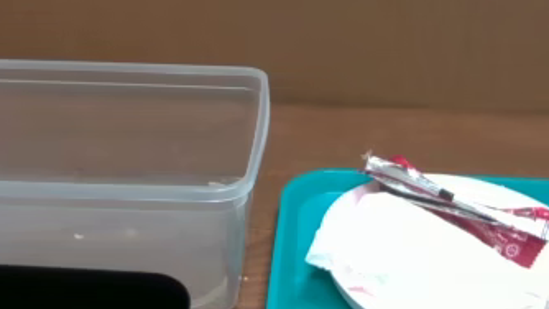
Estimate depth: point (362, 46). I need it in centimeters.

59.3 cm

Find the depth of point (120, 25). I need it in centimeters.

60.5 cm

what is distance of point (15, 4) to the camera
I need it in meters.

0.607 m

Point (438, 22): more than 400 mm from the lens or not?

yes

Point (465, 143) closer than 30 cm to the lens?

no

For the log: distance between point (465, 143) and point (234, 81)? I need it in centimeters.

26.2 cm

